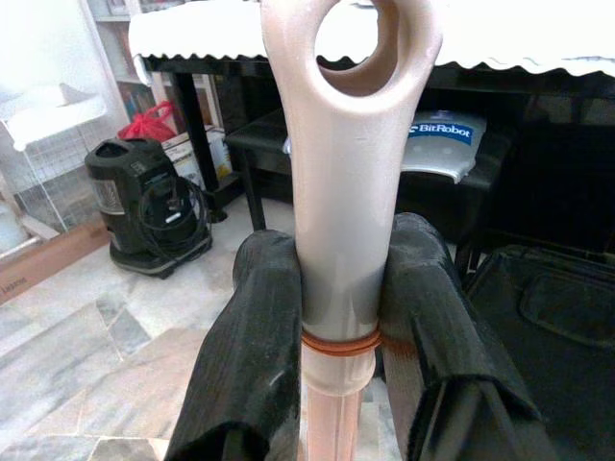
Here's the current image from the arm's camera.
- what's the gap in depth from point (592, 41) to point (157, 142)
I need it in cm.
- 63.3 centimetres, approximately.
- Is point (342, 212) more than 14 centimetres from where the picture was taken?
- No
- How much distance separates the camera from point (198, 224)? I need it in cm.
- 131.0 centimetres.
